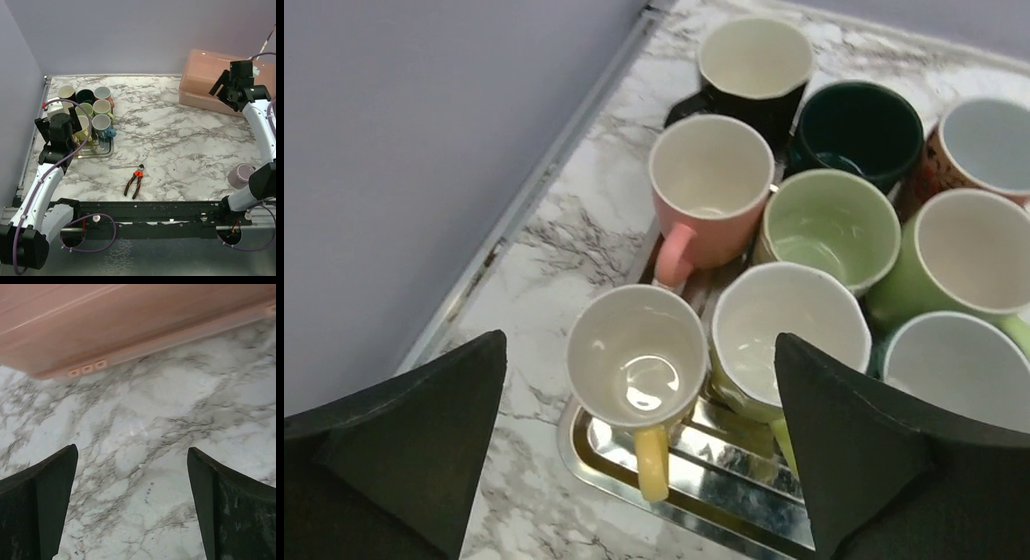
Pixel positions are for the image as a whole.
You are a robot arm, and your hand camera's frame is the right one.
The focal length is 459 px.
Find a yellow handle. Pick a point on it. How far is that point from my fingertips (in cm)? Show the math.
Where the fingertips would meet: at (640, 344), depth ≈ 14.9 cm
Yellow handle: at (652, 464), depth ≈ 23.7 cm
Ahead = object depth - fingertip depth = 23.7 - 14.9 = 8.8 cm
Right of the fingertips ≈ 0.3 cm
Down from the fingertips ≈ 7.4 cm
Straight-line distance = √(ahead² + right² + down²) = √(8.8² + 0.3² + 7.4²) = 11.5 cm
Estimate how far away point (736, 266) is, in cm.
38.1
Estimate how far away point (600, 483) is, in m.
0.319
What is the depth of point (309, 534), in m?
0.068
